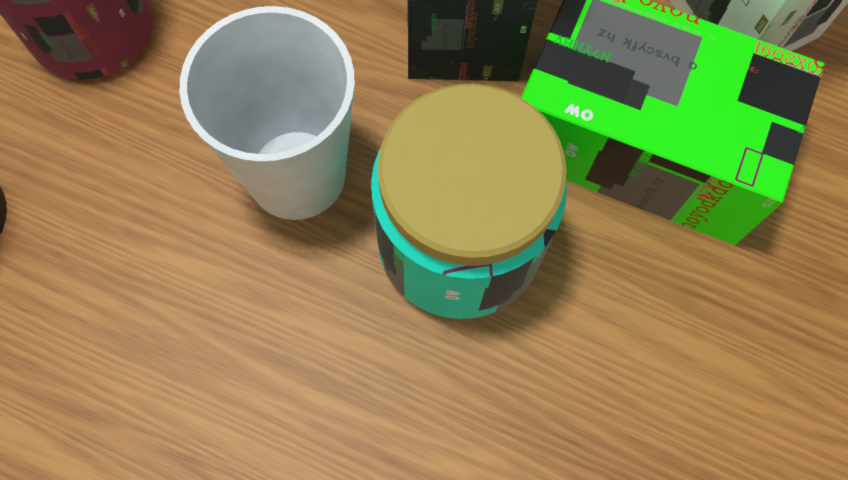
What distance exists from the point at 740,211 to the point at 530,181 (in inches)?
4.80

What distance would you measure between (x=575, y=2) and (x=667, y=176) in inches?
3.71

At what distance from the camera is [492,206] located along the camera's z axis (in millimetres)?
345

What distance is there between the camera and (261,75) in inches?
16.02

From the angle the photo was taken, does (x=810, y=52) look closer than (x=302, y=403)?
No

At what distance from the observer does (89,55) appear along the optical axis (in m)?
0.442

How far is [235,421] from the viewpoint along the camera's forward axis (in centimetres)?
41.1

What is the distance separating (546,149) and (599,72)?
0.073 m

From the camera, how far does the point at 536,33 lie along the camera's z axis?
1.580 ft

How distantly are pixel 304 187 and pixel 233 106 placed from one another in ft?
0.180

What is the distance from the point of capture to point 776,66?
406 millimetres

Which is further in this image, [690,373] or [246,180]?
[690,373]

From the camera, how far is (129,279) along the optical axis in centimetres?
43.3

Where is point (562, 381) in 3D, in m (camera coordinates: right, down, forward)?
(0.067, 0.068, 0.420)

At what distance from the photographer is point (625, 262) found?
0.439 m

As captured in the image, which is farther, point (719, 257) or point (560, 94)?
point (719, 257)

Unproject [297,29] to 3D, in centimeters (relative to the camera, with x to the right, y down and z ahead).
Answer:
(-5.5, -9.2, 37.8)

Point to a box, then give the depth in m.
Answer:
(673,112), 0.398 m
